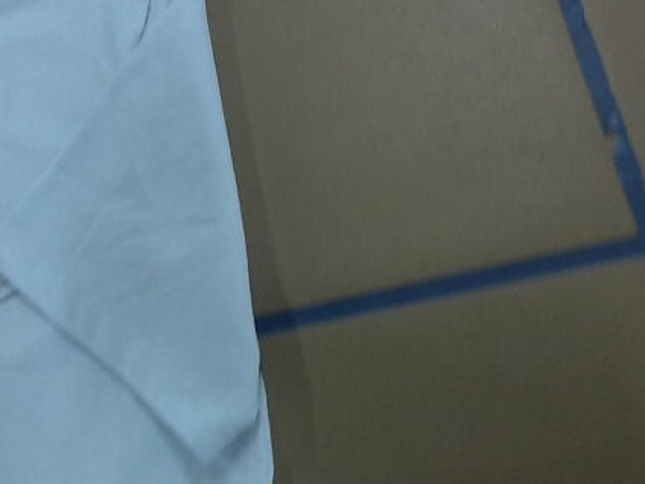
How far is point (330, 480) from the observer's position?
1.009 ft

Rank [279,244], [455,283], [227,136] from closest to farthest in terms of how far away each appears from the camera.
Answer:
[455,283] → [279,244] → [227,136]

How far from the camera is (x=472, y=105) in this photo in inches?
13.63

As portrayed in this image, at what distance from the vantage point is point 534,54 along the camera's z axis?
0.35 metres

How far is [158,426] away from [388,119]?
0.19 m

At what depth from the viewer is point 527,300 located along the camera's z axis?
315mm

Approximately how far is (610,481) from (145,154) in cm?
26.8

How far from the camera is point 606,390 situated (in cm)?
29.9

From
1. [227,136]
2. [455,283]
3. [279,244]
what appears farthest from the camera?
[227,136]

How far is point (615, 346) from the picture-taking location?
0.996ft

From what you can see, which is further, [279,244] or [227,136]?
[227,136]

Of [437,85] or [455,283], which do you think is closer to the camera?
[455,283]

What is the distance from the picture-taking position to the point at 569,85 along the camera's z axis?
13.41 inches

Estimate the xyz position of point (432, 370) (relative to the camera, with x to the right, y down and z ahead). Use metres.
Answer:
(0.049, 0.057, 0.314)

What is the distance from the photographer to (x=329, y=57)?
1.209 ft

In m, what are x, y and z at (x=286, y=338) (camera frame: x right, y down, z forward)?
(-0.017, 0.045, 0.329)

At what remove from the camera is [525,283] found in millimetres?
317

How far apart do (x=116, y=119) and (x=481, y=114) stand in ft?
0.63

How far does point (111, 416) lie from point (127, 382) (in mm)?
17

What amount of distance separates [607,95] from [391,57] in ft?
0.34

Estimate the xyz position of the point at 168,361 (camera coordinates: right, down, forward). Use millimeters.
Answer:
(-74, 57, 334)
